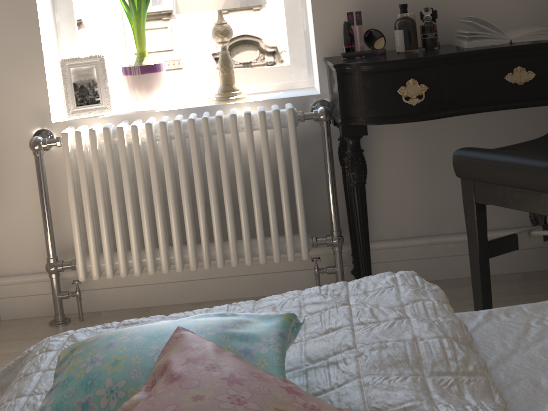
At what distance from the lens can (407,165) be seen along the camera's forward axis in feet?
10.2

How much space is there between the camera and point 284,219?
2.97 meters

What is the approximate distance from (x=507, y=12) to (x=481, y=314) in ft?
5.78

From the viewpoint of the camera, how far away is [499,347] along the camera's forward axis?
4.55ft

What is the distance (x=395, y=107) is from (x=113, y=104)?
46.4 inches

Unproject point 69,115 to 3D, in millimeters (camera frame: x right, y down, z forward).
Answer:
(-722, -314, 3050)

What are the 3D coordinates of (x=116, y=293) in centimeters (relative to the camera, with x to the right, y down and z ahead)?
(-56, 31, 317)

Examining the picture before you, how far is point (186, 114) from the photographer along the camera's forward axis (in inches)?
120

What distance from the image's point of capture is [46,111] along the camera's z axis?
3026 mm

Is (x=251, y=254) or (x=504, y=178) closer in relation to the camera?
(x=504, y=178)

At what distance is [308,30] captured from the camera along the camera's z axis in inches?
128

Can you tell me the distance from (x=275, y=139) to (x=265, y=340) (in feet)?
6.01

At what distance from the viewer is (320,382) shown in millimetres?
1219

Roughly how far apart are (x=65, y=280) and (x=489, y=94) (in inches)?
62.9

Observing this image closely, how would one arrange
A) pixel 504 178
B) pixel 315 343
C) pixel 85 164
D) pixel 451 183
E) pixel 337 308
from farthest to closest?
pixel 451 183
pixel 85 164
pixel 504 178
pixel 337 308
pixel 315 343

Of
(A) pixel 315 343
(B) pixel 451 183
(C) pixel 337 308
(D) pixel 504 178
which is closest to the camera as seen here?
(A) pixel 315 343

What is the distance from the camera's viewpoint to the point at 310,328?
1.38m

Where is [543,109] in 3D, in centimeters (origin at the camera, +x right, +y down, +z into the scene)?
(93, -33, 308)

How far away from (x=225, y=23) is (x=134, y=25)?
327mm

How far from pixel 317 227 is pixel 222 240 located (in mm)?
350

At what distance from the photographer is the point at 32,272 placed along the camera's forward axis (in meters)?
3.16

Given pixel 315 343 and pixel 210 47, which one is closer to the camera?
pixel 315 343

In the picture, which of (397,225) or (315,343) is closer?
(315,343)
